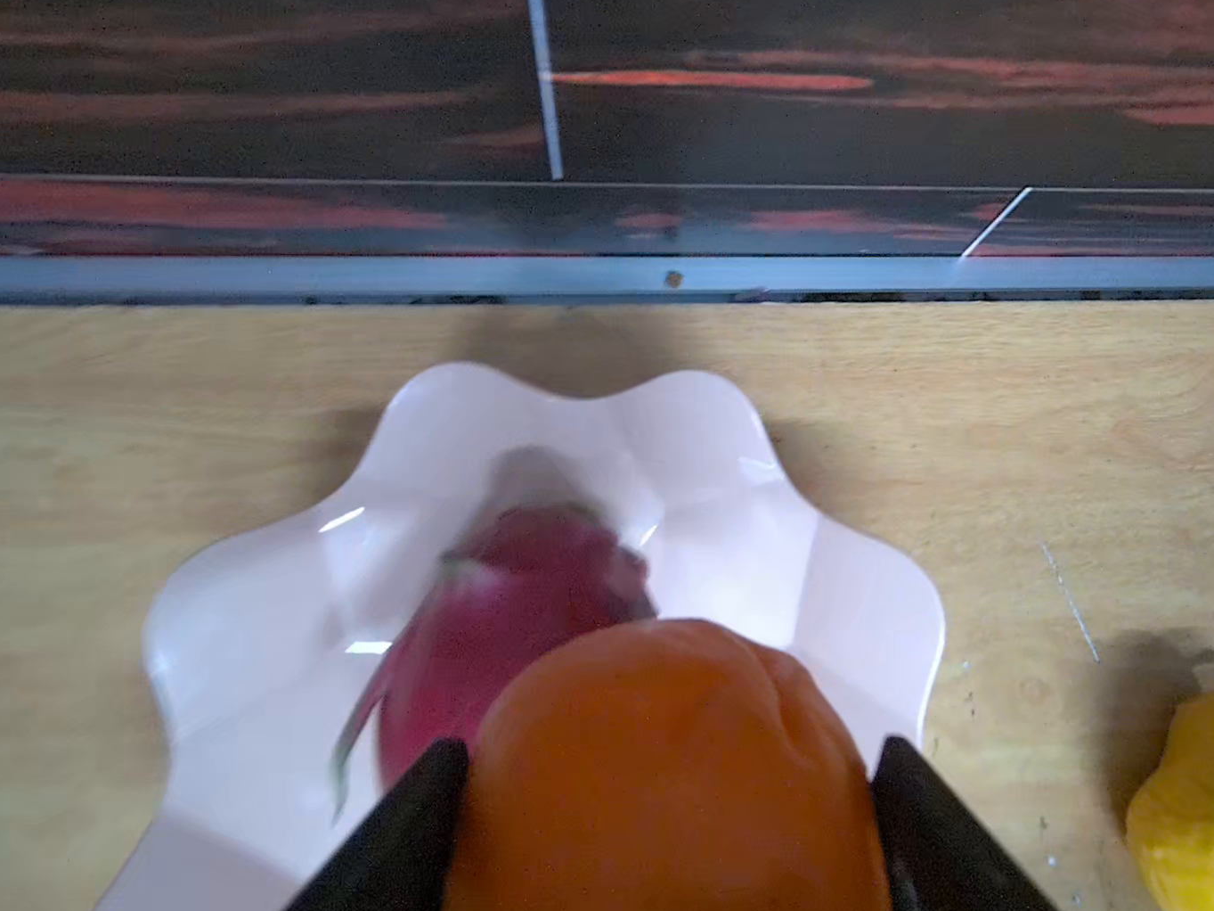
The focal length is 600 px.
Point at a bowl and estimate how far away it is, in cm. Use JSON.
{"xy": [277, 618], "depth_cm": 18.5}
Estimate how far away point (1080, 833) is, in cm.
23.5
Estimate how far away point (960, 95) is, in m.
0.215
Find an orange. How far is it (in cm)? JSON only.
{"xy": [669, 811], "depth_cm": 7.0}
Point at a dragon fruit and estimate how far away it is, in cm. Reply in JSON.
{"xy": [539, 581], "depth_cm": 17.0}
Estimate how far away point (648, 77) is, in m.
0.201
